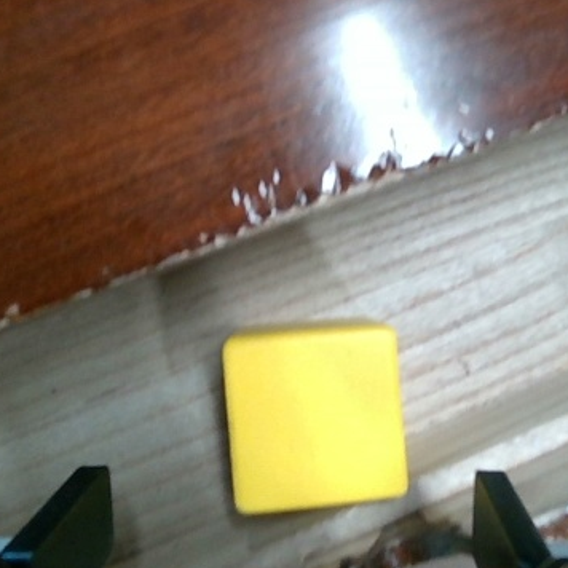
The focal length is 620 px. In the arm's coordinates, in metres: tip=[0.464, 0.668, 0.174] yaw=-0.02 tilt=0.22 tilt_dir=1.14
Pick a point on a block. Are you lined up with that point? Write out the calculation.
Block: pixel (311, 415)
Going straight down, the gripper lands at: (297, 475)
Offset right in the picture ≈ 0.005 m
Offset up in the picture ≈ 0.016 m
Picture right, in the arm's axes = (cos(yaw), sin(yaw)) = (cos(-0.02), sin(-0.02)) = (1.000, -0.020)
Picture up, in the arm's axes = (-sin(yaw), cos(yaw)) = (0.020, 1.000)
Move = offset right · picture right + offset up · picture up = 0.005 · (1.000, -0.020) + 0.016 · (0.020, 1.000) = (0.005, 0.016) m
New position = tip + move = (0.464, 0.668) + (0.005, 0.016) = (0.469, 0.684) m
Distance to move = √(0.005² + 0.016²) = 0.017 m
Lined up (within 0.02 m)? 0.017 < 0.02, so yes
